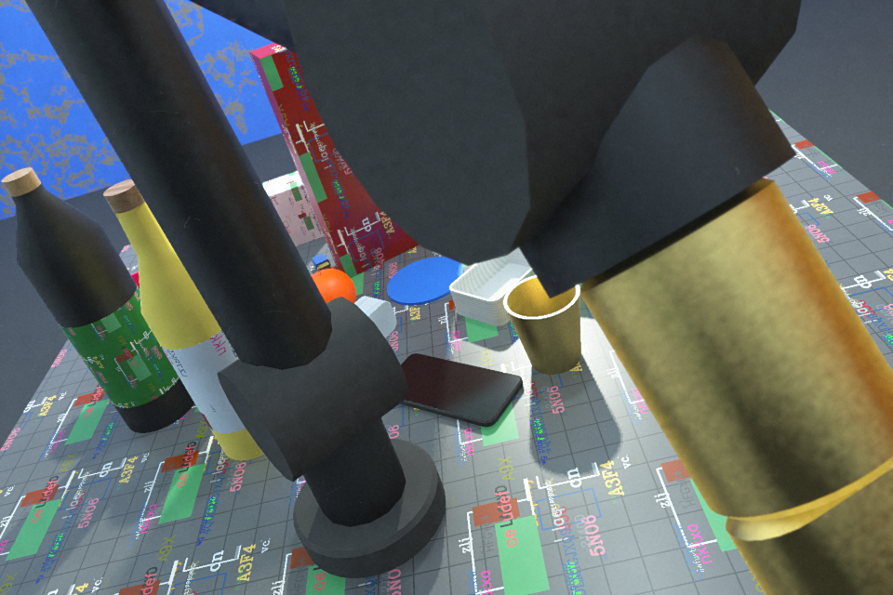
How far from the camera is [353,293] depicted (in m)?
0.95

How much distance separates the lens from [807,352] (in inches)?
7.31

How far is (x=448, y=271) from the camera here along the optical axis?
0.98 m

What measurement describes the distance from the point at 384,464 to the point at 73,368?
0.63 metres

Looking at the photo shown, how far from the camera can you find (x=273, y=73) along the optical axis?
88.9 cm

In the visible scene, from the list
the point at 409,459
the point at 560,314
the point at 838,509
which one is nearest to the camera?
the point at 838,509

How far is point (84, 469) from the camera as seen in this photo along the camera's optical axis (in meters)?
0.85

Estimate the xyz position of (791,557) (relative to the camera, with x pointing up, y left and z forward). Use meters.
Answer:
(-0.067, -0.089, 0.197)

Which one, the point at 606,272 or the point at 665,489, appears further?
the point at 665,489

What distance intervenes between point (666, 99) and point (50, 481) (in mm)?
867

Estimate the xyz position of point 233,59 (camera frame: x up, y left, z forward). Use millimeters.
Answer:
(1093, 977, 3501)

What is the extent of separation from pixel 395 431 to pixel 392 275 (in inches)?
12.03

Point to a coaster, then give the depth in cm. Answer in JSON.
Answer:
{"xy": [424, 281], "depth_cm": 97.9}

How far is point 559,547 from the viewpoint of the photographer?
60.2cm

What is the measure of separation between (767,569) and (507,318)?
661 millimetres

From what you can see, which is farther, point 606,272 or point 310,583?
point 310,583

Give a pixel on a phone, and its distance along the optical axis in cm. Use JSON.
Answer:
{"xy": [459, 389], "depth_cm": 77.9}

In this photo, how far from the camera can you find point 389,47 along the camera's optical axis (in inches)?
7.35

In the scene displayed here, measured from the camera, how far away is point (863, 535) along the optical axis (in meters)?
0.20
